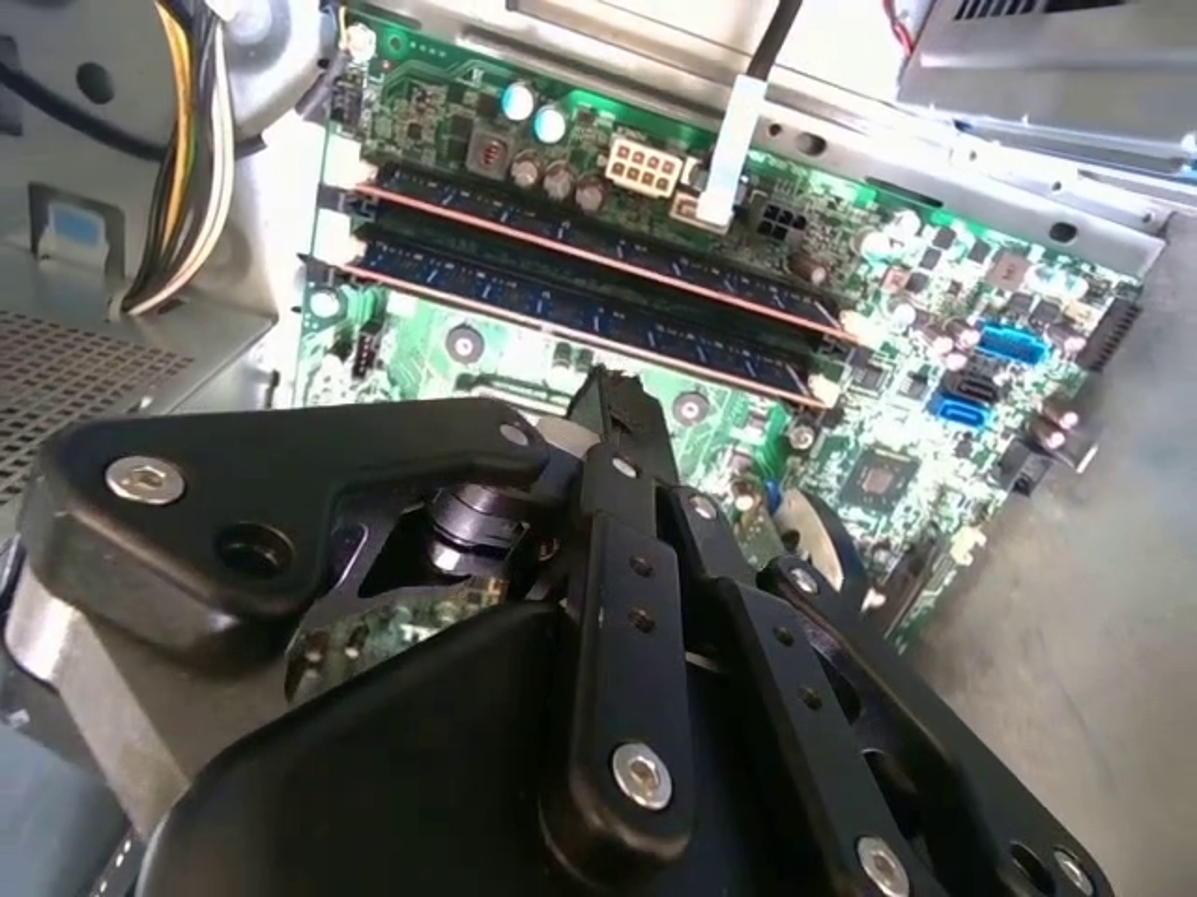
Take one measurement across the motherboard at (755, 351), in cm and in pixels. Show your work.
Actual span ≈ 23.6 cm
Edges: (323, 188), (1052, 464)
Span in pixels = √((1052 - 323)² + (464 - 188)²) = 779 px
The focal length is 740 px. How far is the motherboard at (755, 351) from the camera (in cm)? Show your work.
Distance from the camera = focal length · actual span / span in pixels = 740 · 23.6 / 779 = 22.4 cm
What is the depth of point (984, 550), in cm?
26.6
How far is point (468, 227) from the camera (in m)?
0.203
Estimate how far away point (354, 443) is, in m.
0.089
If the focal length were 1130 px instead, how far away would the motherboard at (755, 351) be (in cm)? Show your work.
Distance from the camera = focal length · actual span / span in pixels = 1130 · 23.6 / 779 = 34.2 cm
